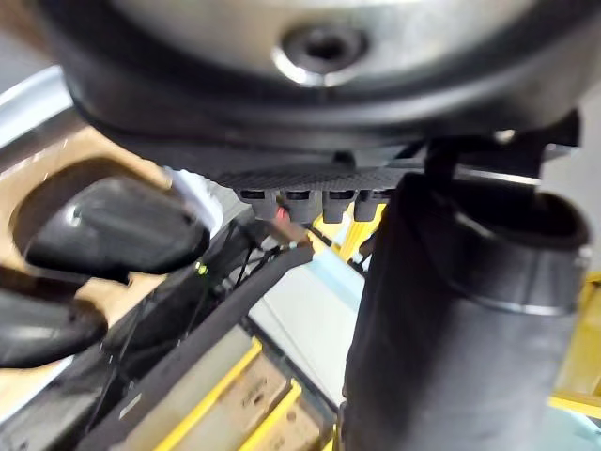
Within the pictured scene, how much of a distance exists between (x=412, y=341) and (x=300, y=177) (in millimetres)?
46

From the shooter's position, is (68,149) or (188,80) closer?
(188,80)

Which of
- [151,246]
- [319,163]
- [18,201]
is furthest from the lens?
[151,246]

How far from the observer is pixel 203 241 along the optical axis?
1.813ft

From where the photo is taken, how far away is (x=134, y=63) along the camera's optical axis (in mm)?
43

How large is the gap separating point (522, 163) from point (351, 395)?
66mm

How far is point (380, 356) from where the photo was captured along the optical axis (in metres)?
0.061

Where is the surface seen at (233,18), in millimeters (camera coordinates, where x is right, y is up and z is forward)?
(-11, 31, 38)

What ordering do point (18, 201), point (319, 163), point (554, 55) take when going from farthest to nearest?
point (18, 201)
point (319, 163)
point (554, 55)

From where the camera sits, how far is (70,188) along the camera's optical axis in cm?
28.6

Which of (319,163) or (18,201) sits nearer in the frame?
(319,163)

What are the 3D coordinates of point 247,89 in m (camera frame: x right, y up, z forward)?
(-0.011, 0.025, 0.045)

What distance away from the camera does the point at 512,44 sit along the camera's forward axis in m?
0.036

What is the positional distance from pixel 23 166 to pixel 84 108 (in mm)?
307

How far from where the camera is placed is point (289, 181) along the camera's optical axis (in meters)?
0.077

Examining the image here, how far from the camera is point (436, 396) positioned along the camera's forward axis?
5.2 cm

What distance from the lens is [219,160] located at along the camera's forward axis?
61 millimetres

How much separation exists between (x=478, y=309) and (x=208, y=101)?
0.055m

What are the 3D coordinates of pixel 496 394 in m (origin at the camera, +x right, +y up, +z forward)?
(0.032, -0.026, 0.048)

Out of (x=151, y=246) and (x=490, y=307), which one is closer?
(x=490, y=307)

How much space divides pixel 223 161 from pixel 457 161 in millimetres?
47

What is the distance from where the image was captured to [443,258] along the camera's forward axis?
46 mm
